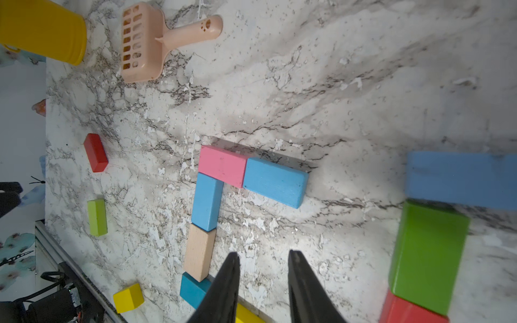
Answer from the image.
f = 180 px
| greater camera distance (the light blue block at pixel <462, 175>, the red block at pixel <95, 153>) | The red block. |
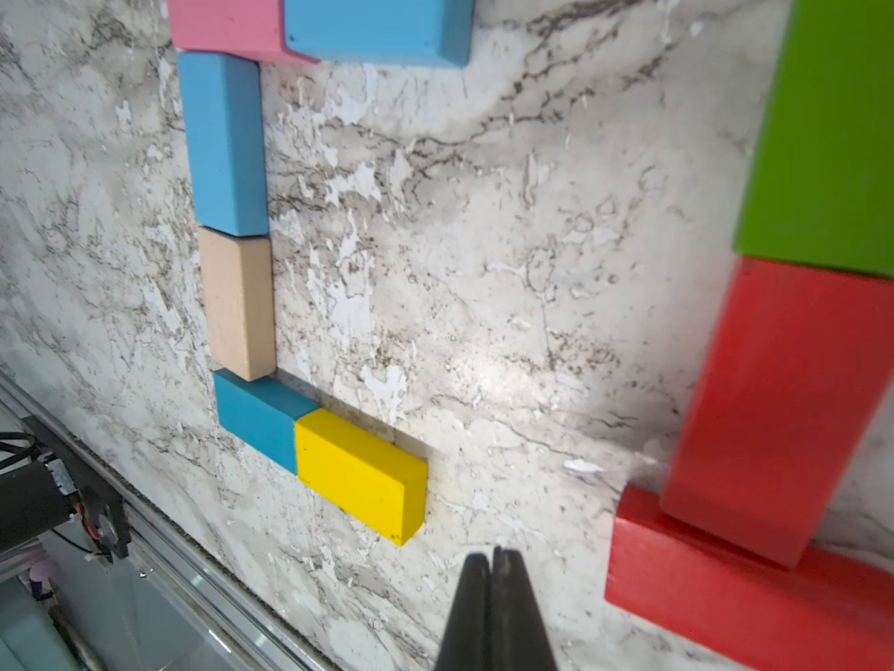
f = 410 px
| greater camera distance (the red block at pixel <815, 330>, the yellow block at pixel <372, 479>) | The yellow block. |
